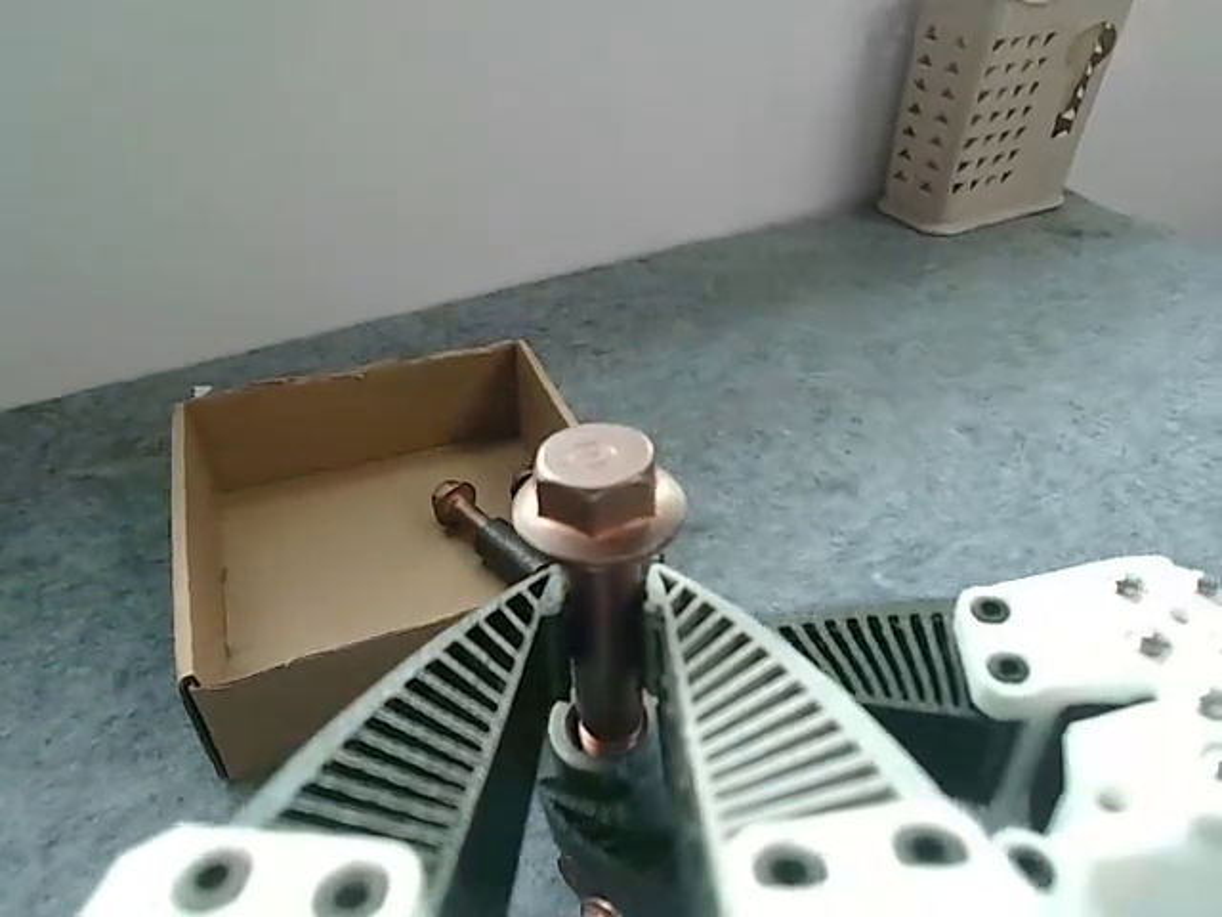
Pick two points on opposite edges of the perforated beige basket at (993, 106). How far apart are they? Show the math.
Real size ≈ 12.8 cm
Edge pixels: (903, 90), (1082, 127)
Size in pixels = √((1082 − 903)² + (127 − 90)²) = 183 px
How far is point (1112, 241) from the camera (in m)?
0.624
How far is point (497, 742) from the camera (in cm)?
9.6
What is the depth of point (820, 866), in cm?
7.4
